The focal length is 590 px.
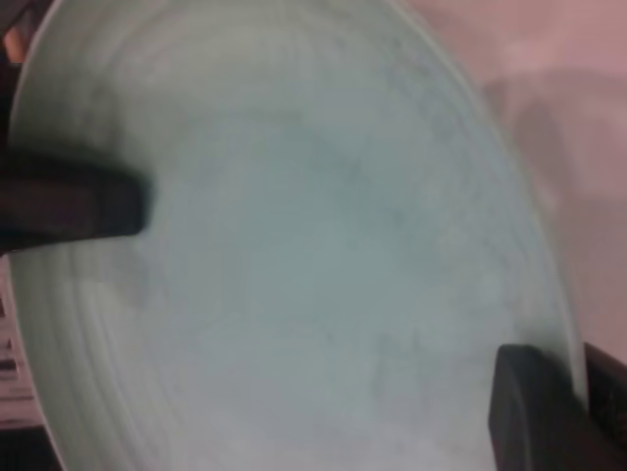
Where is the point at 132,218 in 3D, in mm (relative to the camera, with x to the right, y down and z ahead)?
(-60, -8, 204)

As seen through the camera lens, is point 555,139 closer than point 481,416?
No

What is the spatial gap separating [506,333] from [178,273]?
11.2 centimetres

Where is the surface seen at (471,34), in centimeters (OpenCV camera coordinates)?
(7.2, -9.1, 26.6)

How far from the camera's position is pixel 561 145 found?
0.747 feet

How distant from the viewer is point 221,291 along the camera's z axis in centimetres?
19.1

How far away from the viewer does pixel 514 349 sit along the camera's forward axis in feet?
0.39

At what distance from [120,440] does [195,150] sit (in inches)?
4.62

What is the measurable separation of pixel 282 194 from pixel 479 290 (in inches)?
2.45

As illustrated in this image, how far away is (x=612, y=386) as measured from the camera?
10.9 cm

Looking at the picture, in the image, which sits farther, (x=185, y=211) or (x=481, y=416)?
(x=185, y=211)

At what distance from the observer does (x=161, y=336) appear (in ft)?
0.70

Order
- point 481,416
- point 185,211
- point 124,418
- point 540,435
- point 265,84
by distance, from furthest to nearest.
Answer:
point 124,418 → point 185,211 → point 265,84 → point 481,416 → point 540,435

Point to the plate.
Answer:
(313, 255)

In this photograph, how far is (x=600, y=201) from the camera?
0.21m

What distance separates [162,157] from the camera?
19.6 cm

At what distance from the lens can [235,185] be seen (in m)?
0.18
